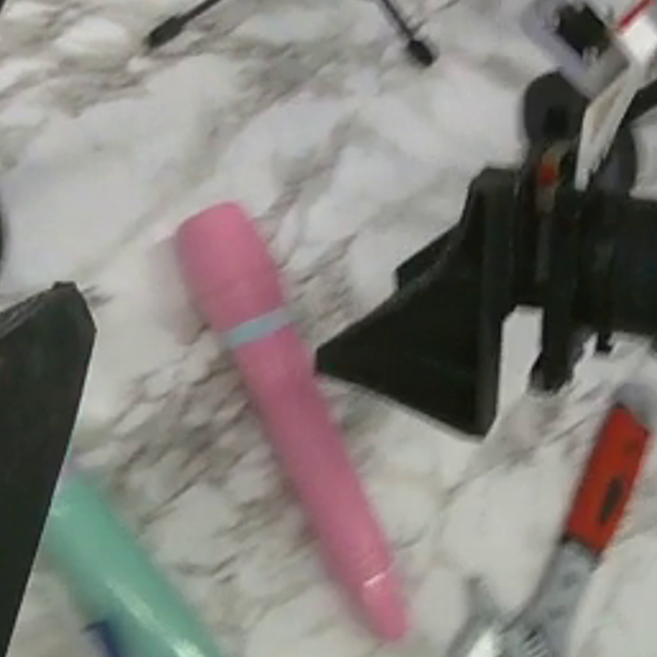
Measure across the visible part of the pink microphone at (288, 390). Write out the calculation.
Real size ≈ 23.0 cm
Edges: (200, 213), (405, 625)
Size in pixels = √((405 − 200)² + (625 − 213)²) = 460 px
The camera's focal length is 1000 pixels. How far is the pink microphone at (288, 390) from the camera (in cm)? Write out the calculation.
Distance = focal length × real size / size in pixels = 1000 × 23.0 / 460 = 50.0 cm
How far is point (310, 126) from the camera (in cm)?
61.3
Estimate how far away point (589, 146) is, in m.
0.37
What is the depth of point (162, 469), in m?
0.48
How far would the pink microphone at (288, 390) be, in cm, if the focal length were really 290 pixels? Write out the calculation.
Distance = focal length × real size / size in pixels = 290 × 23.0 / 460 = 14.5 cm
